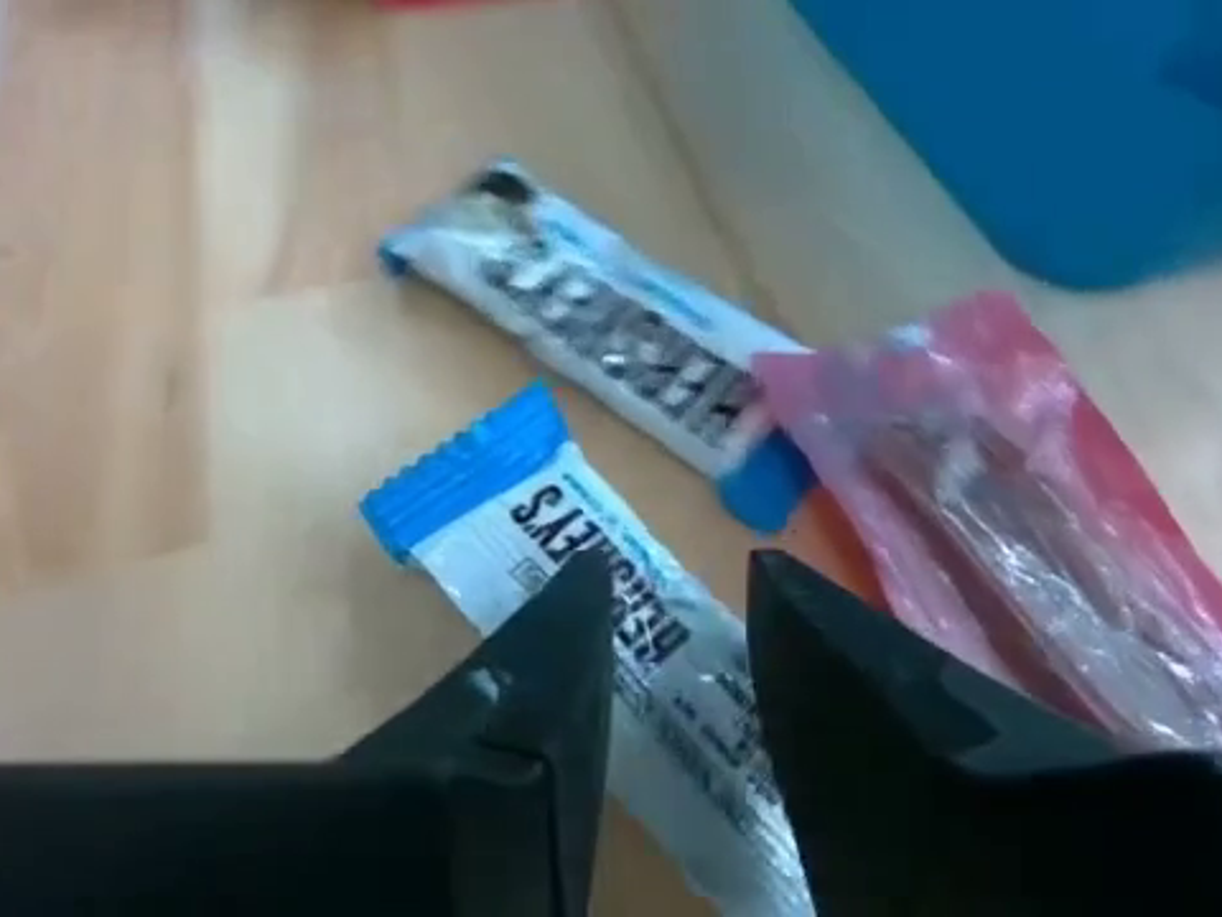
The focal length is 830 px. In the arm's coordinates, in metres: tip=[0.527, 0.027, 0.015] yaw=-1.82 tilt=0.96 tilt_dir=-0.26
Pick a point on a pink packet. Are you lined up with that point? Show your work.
Pink packet: pixel (1045, 574)
Going straight down, the gripper lands at: (701, 596)
Offset right in the image ≈ 0.052 m
Offset up in the image ≈ 0.008 m
Image right, in the arm's axes = (cos(yaw), sin(yaw)) = (cos(-1.82), sin(-1.82)) = (-0.247, -0.969)
Image up, in the arm's axes = (-sin(yaw), cos(yaw)) = (0.969, -0.247)
Move = offset right × image right + offset up × image up = 0.052 × (-0.247, -0.969) + 0.008 × (0.969, -0.247) = (-0.005, -0.052) m
Goal = tip + move = (0.527, 0.027) + (-0.005, -0.052) = (0.522, -0.025) m
Distance to move = √((-0.005)² + (-0.052)²) = 0.052 m
Lined up (within 0.02 m)? 0.052 ≥ 0.02, so no
